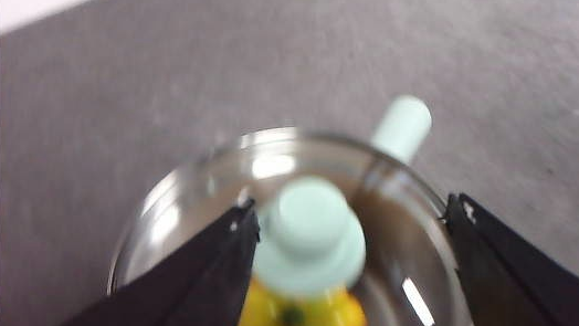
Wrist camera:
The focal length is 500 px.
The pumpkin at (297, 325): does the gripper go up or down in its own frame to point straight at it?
down
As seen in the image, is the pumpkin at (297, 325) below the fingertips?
yes
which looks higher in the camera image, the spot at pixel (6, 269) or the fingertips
the fingertips
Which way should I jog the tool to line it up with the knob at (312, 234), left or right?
left
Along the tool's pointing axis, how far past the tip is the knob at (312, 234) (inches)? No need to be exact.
2in
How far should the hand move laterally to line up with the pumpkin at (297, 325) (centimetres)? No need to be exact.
left: 3cm
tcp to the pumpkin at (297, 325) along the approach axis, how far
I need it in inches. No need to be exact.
3in
